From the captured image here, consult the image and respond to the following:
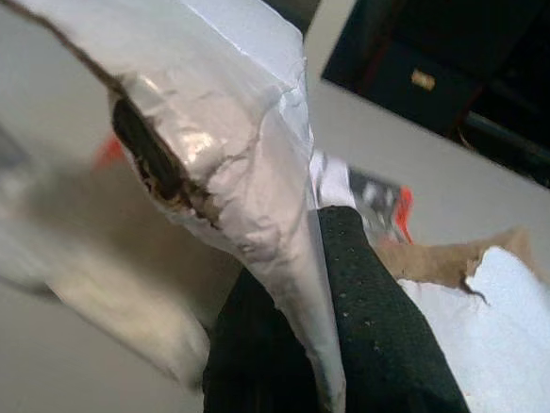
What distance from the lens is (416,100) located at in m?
0.853

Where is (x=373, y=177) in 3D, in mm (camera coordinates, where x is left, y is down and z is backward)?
(-53, -16, -209)

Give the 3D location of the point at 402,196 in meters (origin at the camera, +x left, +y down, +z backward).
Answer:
(-0.071, -0.005, -0.212)

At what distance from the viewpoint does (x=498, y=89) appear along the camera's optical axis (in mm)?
942

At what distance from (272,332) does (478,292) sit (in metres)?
0.074

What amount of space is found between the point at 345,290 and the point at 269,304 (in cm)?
1.2

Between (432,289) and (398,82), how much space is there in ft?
2.717

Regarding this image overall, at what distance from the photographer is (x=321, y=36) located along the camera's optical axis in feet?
2.595

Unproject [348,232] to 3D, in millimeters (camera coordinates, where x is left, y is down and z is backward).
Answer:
(-14, 5, -74)

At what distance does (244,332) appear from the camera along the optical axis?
0.202 ft

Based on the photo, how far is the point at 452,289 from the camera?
107 mm

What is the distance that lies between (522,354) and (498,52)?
872 mm

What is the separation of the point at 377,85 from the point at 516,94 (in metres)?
0.380

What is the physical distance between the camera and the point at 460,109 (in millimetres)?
845

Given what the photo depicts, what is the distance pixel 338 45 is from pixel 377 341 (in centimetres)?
96.5

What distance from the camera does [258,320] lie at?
62 mm

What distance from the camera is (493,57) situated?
0.790m

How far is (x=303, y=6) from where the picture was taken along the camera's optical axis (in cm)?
80.6
